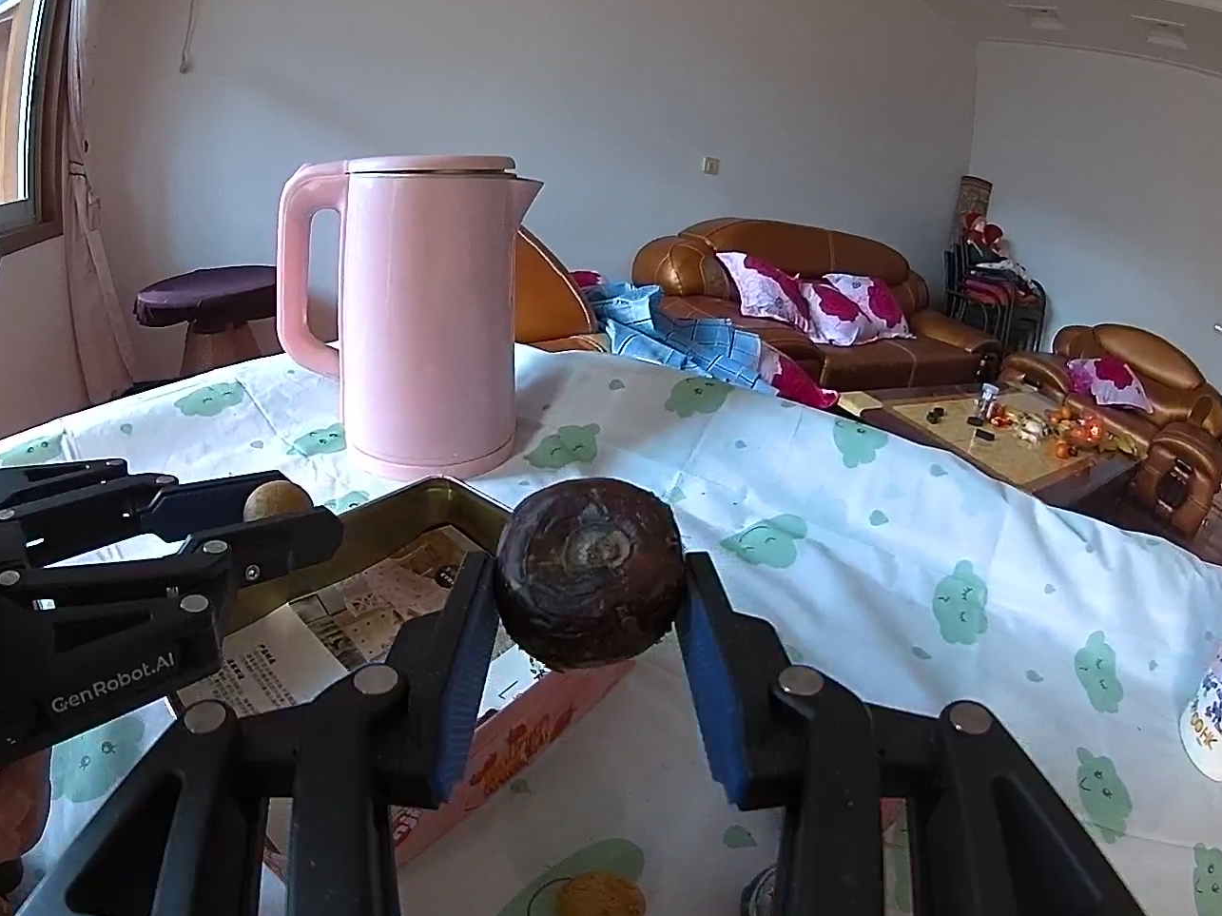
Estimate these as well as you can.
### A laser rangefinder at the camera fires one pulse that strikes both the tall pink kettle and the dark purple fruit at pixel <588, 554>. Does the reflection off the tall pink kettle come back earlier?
No

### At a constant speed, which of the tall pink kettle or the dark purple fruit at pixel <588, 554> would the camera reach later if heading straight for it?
The tall pink kettle

